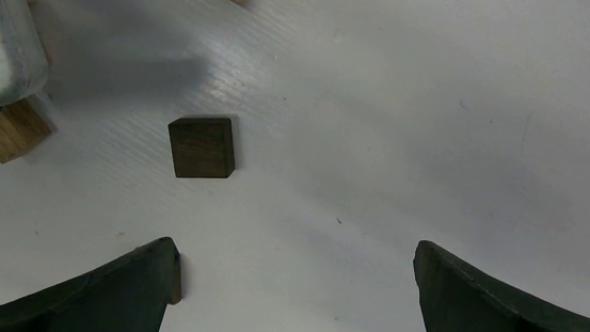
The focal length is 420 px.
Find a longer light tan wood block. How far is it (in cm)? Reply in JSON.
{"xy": [18, 128], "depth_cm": 22.9}
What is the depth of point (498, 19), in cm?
19.4
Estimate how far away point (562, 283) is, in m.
0.24
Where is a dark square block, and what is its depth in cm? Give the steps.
Position in the image: (201, 142)
Opposite edges: (172, 148), (233, 148)
Size in pixels = 233 − 172 = 61 px
True size ≈ 3.2 cm
Distance = focal length × true size ÷ size in pixels = 420 × 3.2 ÷ 61 = 22.0 cm
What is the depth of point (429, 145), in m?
0.22
